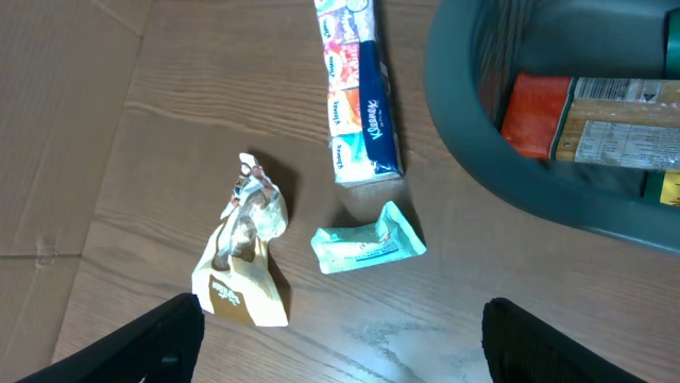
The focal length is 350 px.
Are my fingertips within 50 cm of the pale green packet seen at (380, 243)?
yes
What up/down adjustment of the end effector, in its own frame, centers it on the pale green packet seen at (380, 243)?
13.8 cm down
